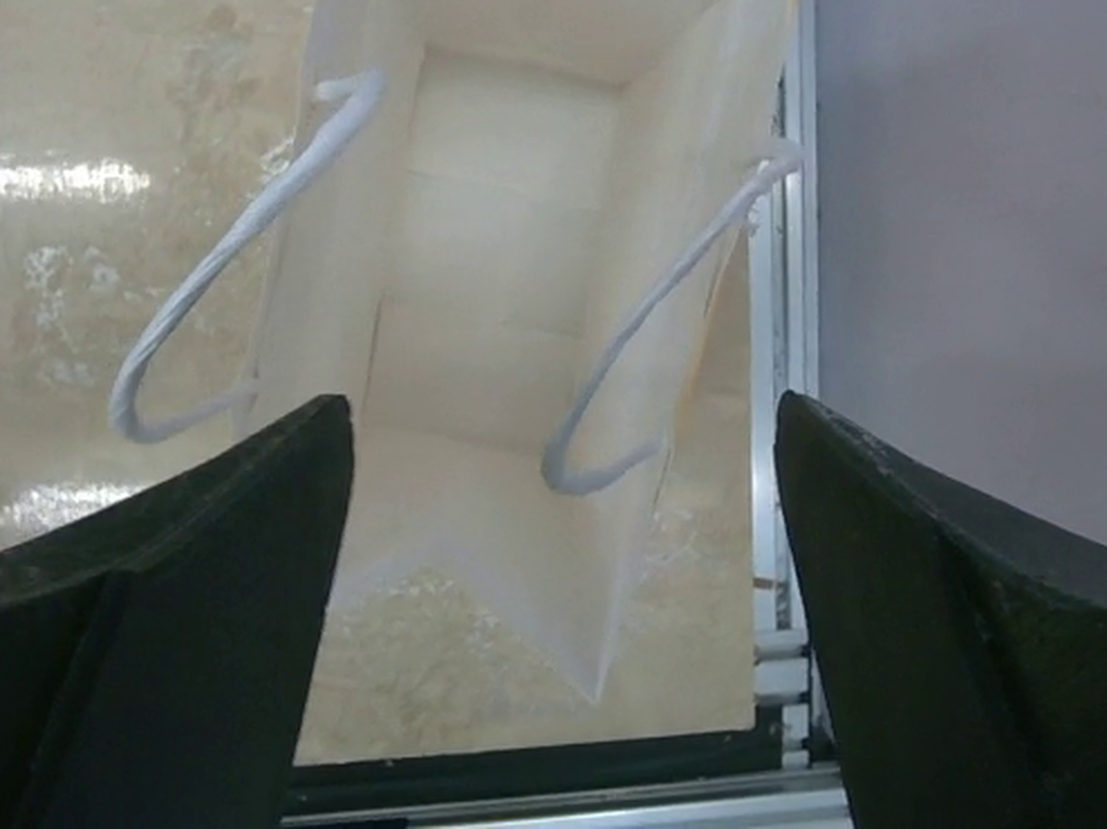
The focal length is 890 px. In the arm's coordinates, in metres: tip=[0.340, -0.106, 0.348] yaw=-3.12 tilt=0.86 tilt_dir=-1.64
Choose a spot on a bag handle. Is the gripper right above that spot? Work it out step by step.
Bag handle: pixel (639, 453)
Spot straight below the gripper: (504, 327)
Error right in the picture ~ 0.027 m
Error up in the picture ~ -0.021 m
Picture right, in the arm's axes = (cos(yaw), sin(yaw)) = (cos(-3.12), sin(-3.12)) = (-1.000, -0.022)
Picture up, in the arm's axes = (-sin(yaw), cos(yaw)) = (0.022, -1.000)
Move = error right * picture right + error up * picture up = 0.027 * (-1.000, -0.022) + (-0.021) * (0.022, -1.000) = (-0.027, 0.020) m
Target = tip + move = (0.340, -0.106) + (-0.027, 0.020) = (0.313, -0.086) m
Length of the move = sqrt((-0.027)**2 + 0.020**2) = 0.034 m
Lined up (within 0.02 m)? 0.034 >= 0.02, so no
